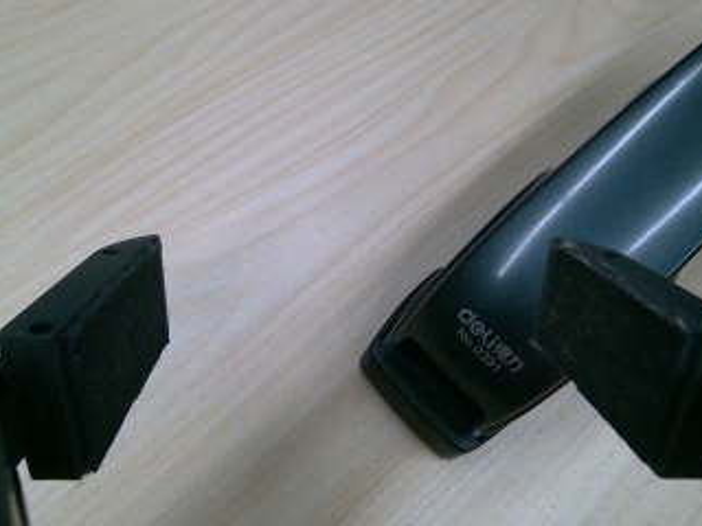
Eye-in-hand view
What's the distance from my viewpoint to the spot at pixel (687, 71)? Give it in cm. Reply in plain English. I'd estimate 14.6cm.
What's the range from the camera to the spot at pixel (187, 349)? Give it in cm. Reply in plain English. 16.3cm from the camera.
How much farther away does the spot at pixel (7, 196) sit than the spot at pixel (483, 347)? Give it in cm. Reply in plain English. Depth difference is 4.5cm.
So how far away from us is the spot at pixel (654, 174) in this picture? Give it in cm. Reply in plain English. Approximately 14.0cm.
What is the distance between the camera and the spot at pixel (248, 461)? Give it in cm. Reply in plain English. Looks like 15.0cm.
Where along the depth axis is the spot at pixel (163, 437), counting from the camera? Give it in cm. Reply in plain English. 15.0cm.
